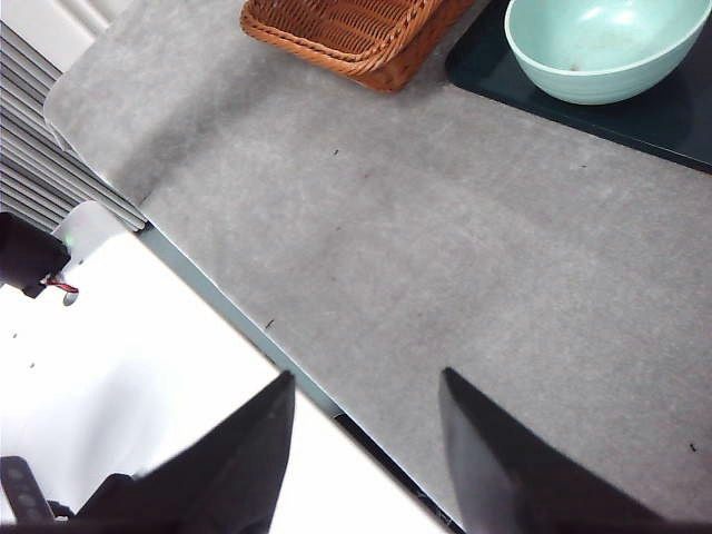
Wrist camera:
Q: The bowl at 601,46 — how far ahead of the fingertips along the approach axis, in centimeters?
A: 29.4 centimeters.
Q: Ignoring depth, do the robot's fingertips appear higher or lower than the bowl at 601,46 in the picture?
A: Lower.
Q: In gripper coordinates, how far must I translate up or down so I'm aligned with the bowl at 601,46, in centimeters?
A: 8.8 centimeters up.
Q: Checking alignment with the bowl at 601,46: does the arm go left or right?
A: Right.
